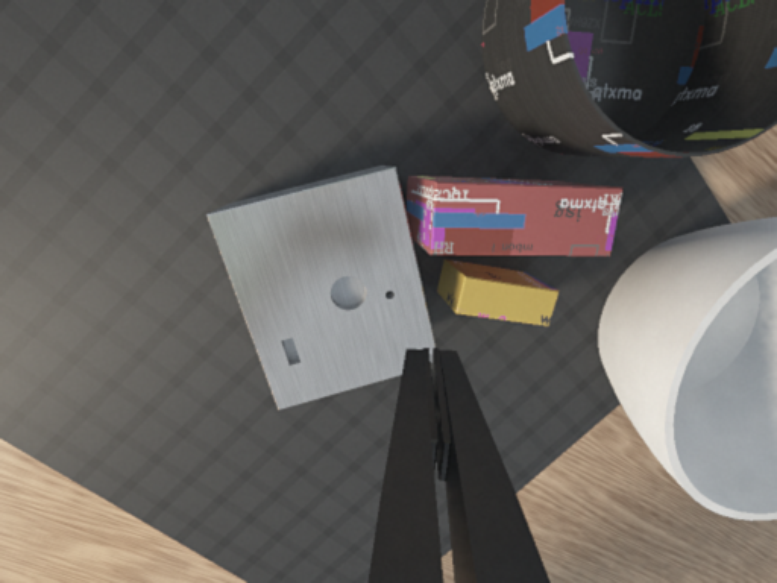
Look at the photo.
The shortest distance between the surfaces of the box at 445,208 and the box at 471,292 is 1.6 cm.
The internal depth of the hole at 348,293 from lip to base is 0.7 cm.
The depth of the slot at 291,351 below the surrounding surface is 0.5 cm.
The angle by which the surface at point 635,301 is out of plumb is 17°.
